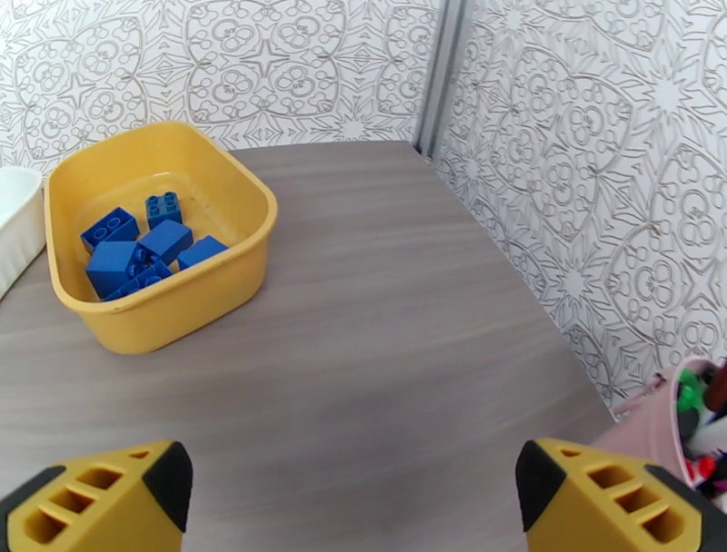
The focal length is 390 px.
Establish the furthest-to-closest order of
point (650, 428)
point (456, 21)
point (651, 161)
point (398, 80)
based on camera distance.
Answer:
point (398, 80)
point (456, 21)
point (651, 161)
point (650, 428)

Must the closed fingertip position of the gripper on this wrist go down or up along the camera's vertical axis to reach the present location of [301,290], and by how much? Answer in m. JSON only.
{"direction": "up", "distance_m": 0.041}

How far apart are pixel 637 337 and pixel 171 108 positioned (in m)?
0.56

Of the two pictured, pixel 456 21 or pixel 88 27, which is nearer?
pixel 88 27

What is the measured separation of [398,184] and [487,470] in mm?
309

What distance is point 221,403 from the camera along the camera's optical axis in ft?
0.69

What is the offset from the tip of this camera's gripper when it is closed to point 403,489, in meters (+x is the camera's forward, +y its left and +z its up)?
(0.096, -0.021, -0.066)

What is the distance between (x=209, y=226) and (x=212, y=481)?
217 mm

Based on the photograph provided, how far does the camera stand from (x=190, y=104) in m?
0.40

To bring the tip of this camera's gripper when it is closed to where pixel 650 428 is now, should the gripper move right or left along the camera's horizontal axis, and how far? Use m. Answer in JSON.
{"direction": "right", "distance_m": 0.129}

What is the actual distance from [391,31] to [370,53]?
42mm

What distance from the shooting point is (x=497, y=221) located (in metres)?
0.44

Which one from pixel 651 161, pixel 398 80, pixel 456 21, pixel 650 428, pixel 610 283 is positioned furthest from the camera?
pixel 398 80

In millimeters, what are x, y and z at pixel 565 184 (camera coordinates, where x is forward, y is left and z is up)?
(333, -204, 95)

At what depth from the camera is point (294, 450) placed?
0.644ft

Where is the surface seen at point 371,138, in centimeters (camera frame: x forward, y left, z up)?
(51.6, -1.4, 19.9)

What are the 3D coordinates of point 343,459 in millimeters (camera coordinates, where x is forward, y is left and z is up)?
(196, 10, -100)

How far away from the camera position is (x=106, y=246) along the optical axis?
24.2 centimetres

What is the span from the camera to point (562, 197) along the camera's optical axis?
1.117 feet

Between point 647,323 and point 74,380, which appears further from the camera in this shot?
point 647,323

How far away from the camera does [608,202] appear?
11.30 inches

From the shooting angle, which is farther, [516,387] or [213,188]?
[213,188]

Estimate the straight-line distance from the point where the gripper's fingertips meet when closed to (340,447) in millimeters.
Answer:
121

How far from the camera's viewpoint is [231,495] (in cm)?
17.1

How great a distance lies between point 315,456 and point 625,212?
12.20 inches

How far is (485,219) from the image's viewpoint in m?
0.46

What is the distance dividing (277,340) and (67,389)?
0.520 feet
